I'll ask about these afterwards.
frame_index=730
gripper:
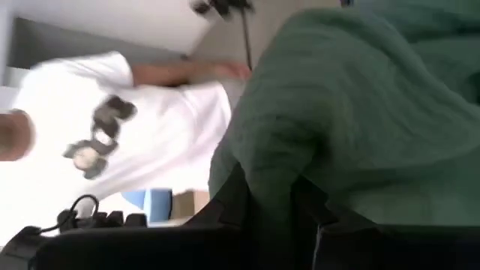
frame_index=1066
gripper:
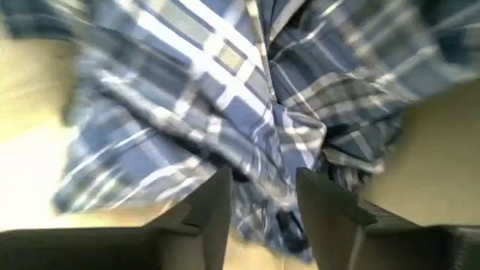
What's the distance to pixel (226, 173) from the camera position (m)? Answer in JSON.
{"answer_m": 0.095}

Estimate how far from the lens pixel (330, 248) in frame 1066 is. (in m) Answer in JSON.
{"answer_m": 0.074}

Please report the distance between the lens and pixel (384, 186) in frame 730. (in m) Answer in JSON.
{"answer_m": 0.133}

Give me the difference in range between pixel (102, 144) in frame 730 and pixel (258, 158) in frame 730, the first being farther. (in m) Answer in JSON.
{"answer_m": 0.470}

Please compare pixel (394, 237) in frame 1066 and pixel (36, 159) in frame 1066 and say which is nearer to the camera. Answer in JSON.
{"answer": "pixel (394, 237) in frame 1066"}

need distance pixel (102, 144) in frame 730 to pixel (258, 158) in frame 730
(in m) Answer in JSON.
{"answer_m": 0.572}

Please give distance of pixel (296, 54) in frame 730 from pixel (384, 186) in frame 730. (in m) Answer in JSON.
{"answer_m": 0.087}

